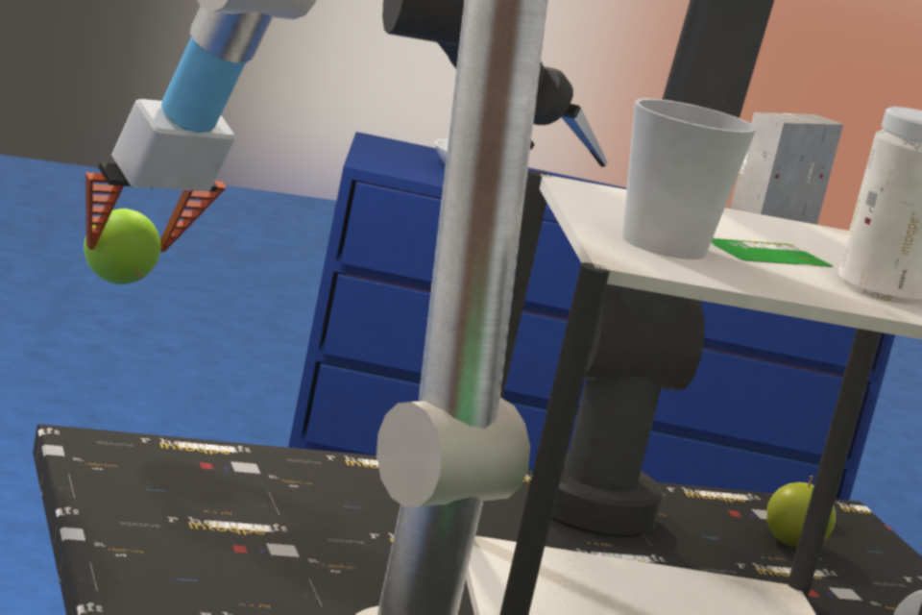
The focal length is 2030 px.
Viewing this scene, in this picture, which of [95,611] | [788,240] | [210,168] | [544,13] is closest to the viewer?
[544,13]

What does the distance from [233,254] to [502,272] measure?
13.664ft

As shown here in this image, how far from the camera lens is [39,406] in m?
4.065

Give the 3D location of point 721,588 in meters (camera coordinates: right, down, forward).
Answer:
(0.218, 0.235, 1.693)

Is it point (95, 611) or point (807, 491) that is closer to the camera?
point (95, 611)

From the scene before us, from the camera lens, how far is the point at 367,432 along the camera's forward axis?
10.673ft

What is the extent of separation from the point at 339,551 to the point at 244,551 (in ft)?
0.269

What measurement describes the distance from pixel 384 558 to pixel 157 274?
3581 millimetres

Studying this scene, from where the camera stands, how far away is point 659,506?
181.0 centimetres

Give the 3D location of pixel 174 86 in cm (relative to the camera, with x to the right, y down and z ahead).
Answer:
(-23.1, -17.8, 163.2)

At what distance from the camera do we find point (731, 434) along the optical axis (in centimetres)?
324.3

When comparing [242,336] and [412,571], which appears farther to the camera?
[242,336]

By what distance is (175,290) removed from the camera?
16.486ft

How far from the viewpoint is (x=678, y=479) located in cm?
326.5

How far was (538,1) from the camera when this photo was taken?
4.335 ft

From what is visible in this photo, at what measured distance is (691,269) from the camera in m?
1.397

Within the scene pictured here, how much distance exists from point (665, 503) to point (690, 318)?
22.0cm
